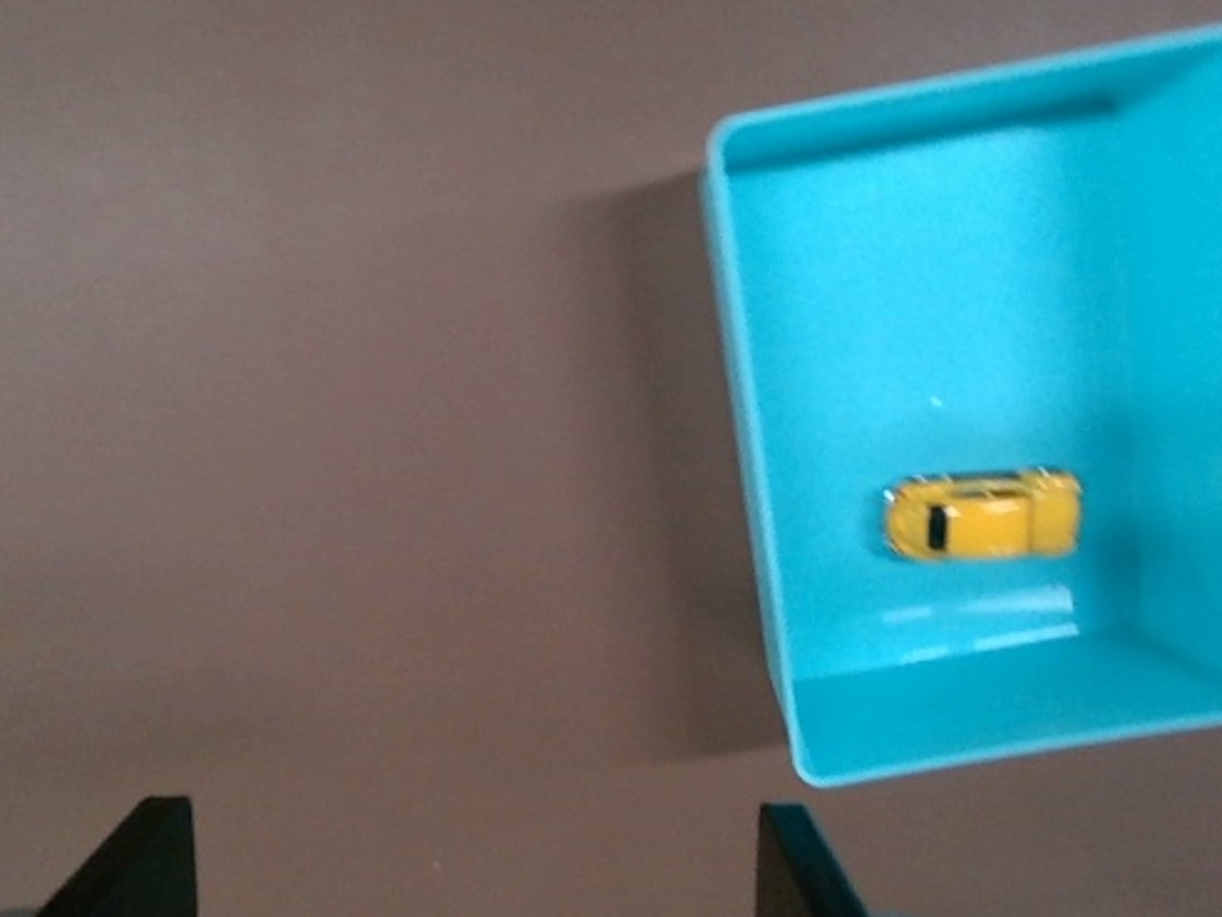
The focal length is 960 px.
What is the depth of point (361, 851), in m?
0.60
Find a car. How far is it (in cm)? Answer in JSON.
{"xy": [1004, 513], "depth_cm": 52.0}
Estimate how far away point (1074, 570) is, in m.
0.56
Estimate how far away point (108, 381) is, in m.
0.54
